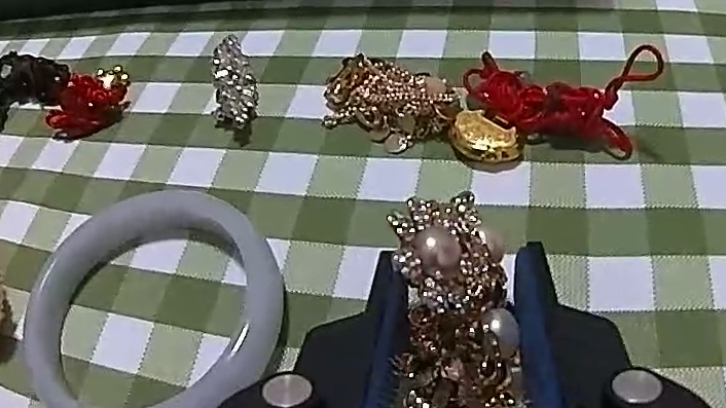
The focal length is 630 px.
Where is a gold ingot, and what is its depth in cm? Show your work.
Position in the image: (479, 140)
Opposite edges: (451, 124), (521, 158)
Size in pixels = sqrt((521 - 451)**2 + (158 - 124)**2) = 78 px
Real size ~ 2.1 cm
Depth = focal length * real size / size in pixels = 630 * 2.1 / 78 = 17.0 cm
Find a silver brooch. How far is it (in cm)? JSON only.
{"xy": [233, 80], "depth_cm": 18.8}
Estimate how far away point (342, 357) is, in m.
0.09
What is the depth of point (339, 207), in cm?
15.9
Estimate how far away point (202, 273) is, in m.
0.14
